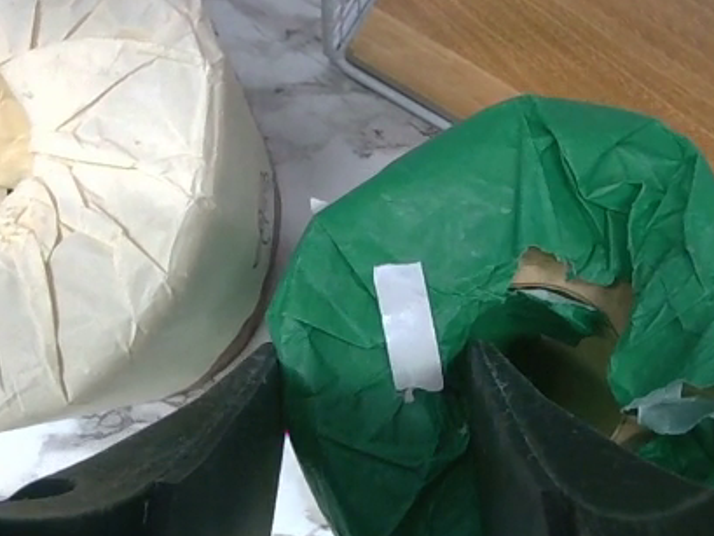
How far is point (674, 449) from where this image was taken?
0.119 m

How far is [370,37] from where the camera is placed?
9.61 inches

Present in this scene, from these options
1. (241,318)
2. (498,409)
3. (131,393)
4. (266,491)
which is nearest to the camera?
(498,409)

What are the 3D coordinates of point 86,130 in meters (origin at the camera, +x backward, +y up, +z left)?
(-0.139, 0.027, 0.053)

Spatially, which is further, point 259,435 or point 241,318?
point 241,318

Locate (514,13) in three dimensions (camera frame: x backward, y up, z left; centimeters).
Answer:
(-24.4, 9.2, -5.7)

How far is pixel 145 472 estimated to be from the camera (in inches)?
3.24

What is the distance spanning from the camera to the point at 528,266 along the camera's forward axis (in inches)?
5.24

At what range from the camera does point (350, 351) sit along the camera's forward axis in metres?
0.132

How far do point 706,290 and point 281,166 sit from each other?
0.166 meters

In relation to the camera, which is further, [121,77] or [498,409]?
[121,77]

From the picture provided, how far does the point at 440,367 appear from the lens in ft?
0.429

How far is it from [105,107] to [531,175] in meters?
0.085

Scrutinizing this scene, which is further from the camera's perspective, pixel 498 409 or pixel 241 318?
pixel 241 318

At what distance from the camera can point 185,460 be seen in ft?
0.285

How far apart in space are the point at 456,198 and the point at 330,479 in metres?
0.059

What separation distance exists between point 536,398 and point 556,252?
1.39 inches

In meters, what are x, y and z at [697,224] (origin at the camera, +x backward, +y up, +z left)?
(-0.125, 0.008, -0.065)

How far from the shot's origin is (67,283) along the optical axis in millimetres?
136

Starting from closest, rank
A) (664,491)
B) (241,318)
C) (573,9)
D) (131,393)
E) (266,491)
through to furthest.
(664,491) < (266,491) < (131,393) < (241,318) < (573,9)

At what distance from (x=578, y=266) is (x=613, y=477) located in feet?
0.203

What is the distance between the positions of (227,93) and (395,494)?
8.8 centimetres

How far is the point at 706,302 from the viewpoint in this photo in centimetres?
11.8
